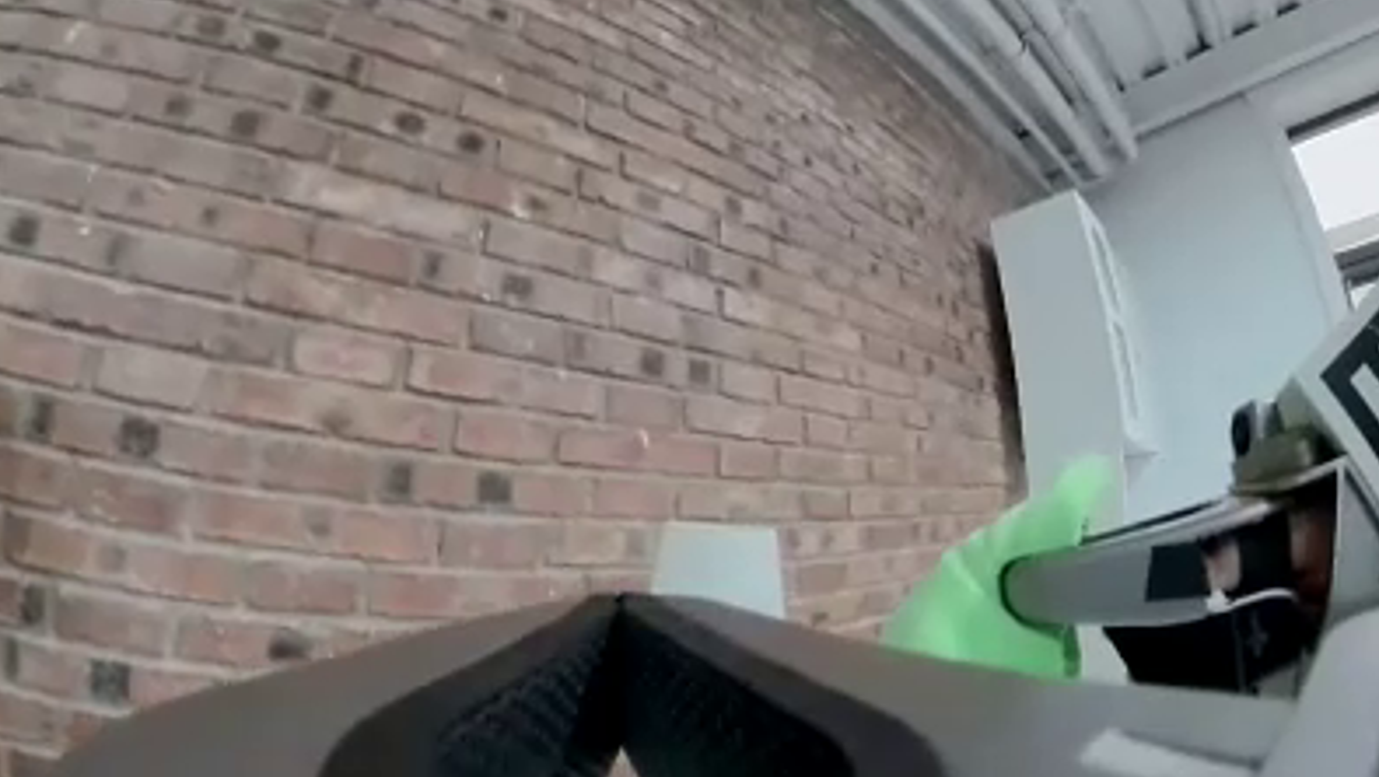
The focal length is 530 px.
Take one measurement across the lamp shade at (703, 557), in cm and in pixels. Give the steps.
True size ≈ 12.8 cm
Endpoints: (654, 547), (785, 574)
Size in pixels = √((785 - 654)² + (574 - 547)²) = 134 px
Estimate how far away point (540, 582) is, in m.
0.567
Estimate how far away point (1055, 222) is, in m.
1.214
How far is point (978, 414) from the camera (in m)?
1.213
